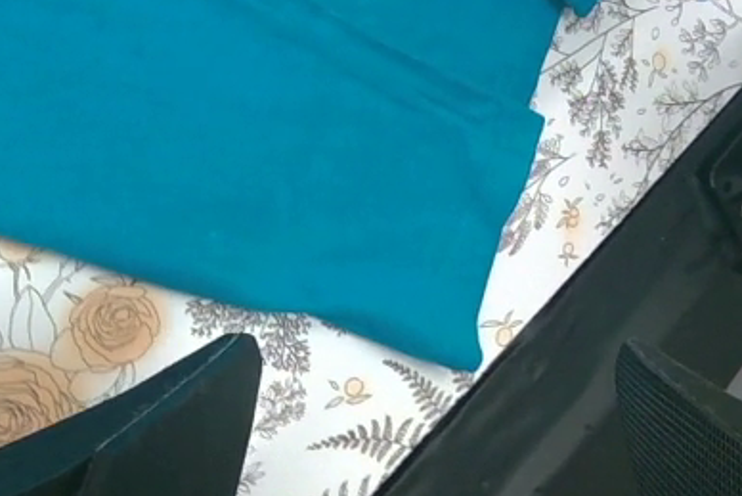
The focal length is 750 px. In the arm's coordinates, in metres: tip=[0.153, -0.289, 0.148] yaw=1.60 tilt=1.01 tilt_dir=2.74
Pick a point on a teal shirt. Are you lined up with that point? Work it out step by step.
Teal shirt: at (226, 29)
Spot straight below the gripper: (224, 316)
Offset right in the picture ≈ -0.001 m
Offset up in the picture ≈ 0.097 m
Picture right, in the arm's axes = (cos(yaw), sin(yaw)) = (cos(1.60), sin(1.60)) = (-0.029, 1.000)
Picture up, in the arm's axes = (-sin(yaw), cos(yaw)) = (-1.000, -0.029)
Move = offset right × picture right + offset up × picture up = -0.001 × (-0.029, 1.000) + 0.097 × (-1.000, -0.029) = (-0.097, -0.004) m
New position = tip + move = (0.153, -0.289) + (-0.097, -0.004) = (0.056, -0.293) m
Length of the move = √((-0.097)² + (-0.004)²) = 0.097 m
Lined up (within 0.02 m)? 0.097 ≥ 0.02, so no
